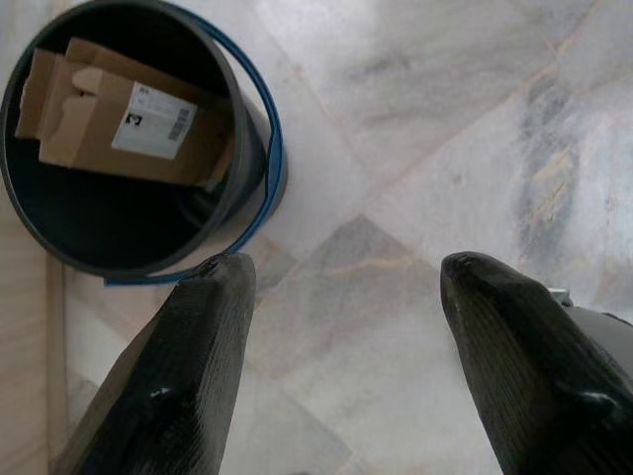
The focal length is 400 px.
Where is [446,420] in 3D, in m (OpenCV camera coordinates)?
(0.198, 0.285, 0.632)

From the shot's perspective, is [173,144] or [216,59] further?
[173,144]

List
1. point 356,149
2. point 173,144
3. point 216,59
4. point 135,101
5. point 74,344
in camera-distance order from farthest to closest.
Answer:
point 74,344 > point 356,149 > point 173,144 > point 135,101 > point 216,59

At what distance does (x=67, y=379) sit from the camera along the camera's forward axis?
0.76 m

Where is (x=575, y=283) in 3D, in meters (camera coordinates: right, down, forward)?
(0.371, 0.064, 0.583)

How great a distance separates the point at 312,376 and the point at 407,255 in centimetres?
25.9

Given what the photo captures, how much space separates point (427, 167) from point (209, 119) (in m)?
0.34

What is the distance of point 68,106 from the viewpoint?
0.44 metres

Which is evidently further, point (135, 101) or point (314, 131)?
point (314, 131)

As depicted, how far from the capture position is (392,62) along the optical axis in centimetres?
62.5

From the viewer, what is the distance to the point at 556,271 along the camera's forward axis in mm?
588

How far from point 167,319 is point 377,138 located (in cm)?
60.6

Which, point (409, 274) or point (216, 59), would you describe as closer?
point (216, 59)

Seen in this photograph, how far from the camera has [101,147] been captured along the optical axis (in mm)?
476

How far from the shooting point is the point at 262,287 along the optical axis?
688mm

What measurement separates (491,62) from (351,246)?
1.142 ft

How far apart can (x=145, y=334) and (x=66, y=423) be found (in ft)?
2.89

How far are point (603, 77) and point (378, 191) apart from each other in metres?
0.35

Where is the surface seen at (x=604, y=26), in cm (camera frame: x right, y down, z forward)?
(40.0, -30.1, 56.4)

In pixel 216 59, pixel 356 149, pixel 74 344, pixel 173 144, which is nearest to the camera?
pixel 216 59

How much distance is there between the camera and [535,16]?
1.907 ft

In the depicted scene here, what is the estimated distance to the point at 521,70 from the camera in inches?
23.14

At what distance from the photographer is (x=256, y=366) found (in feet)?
2.29
